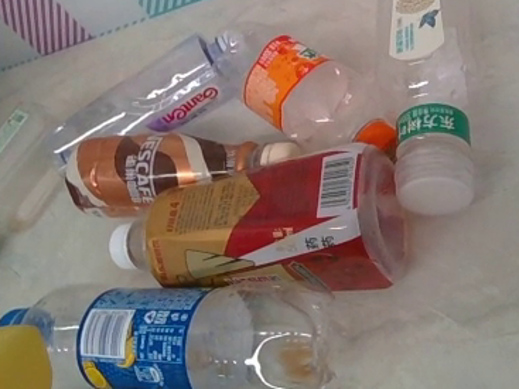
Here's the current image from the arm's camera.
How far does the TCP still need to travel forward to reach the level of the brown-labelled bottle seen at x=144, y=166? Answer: 24.9 centimeters
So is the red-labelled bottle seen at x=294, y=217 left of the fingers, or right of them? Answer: left
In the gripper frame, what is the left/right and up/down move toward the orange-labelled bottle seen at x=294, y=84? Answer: left 1.5 centimeters, then down 4.8 centimeters
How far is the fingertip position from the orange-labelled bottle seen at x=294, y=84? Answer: 26.4 centimeters
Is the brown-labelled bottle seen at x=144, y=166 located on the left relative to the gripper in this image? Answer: yes
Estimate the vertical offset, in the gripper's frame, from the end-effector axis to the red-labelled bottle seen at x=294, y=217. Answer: down 8.0 centimeters
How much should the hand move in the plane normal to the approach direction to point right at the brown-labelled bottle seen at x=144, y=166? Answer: left 11.3 centimeters, then down 10.2 centimeters
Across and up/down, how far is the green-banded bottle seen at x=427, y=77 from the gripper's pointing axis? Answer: right 6.0 centimeters, then down 3.0 centimeters
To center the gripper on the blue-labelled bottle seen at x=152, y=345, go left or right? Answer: left
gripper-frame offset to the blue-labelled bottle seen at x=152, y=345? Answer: left 8.3 centimeters, then down 13.9 centimeters, then forward 13.3 centimeters
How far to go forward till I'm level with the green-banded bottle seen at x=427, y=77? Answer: 22.2 centimeters
